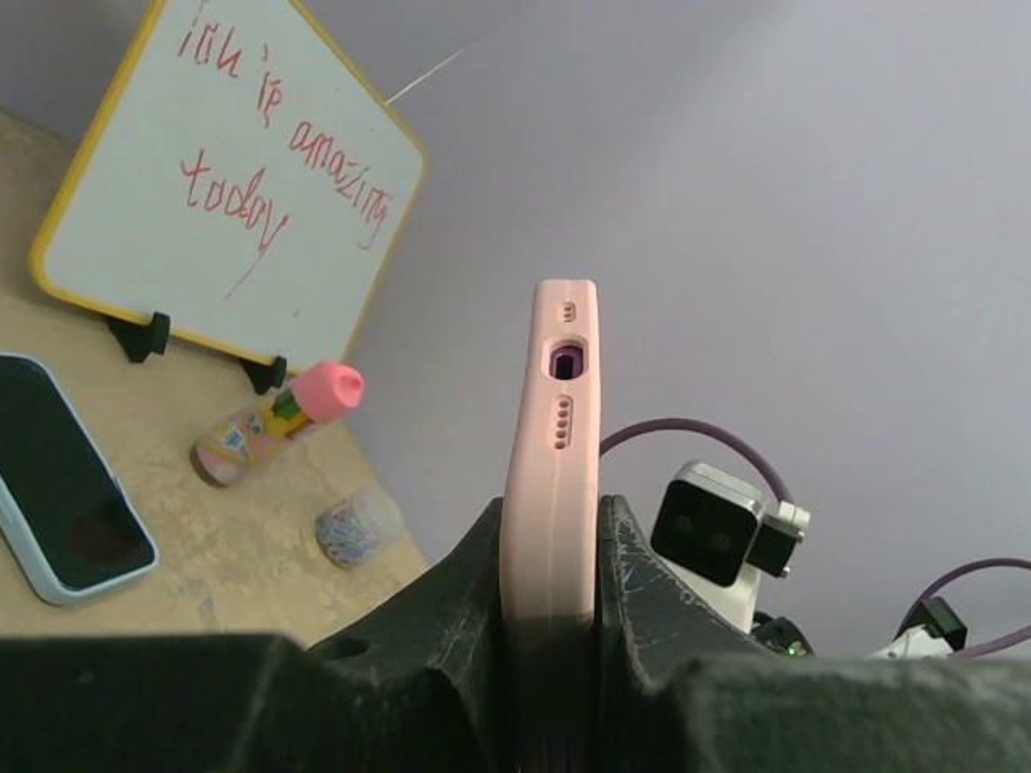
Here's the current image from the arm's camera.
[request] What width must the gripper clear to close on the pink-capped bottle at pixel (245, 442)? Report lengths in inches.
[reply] about 1.5 in
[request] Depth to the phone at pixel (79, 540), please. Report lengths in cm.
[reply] about 36.9 cm
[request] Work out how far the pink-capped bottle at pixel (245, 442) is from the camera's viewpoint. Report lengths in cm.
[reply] about 50.2 cm
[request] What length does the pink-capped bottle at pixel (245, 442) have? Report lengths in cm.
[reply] about 13.6 cm
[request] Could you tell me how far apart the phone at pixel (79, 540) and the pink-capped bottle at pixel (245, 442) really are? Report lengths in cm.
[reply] about 14.2 cm
